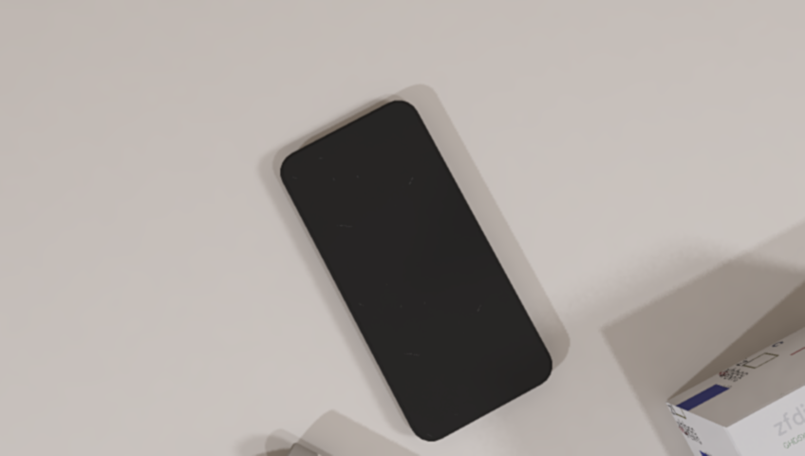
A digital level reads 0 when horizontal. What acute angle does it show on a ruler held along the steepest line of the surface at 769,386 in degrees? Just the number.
90
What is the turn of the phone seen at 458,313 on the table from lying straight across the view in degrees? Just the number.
62
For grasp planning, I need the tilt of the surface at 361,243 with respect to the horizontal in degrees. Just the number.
0
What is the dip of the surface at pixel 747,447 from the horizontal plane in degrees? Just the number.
0
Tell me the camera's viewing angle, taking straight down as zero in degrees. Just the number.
5
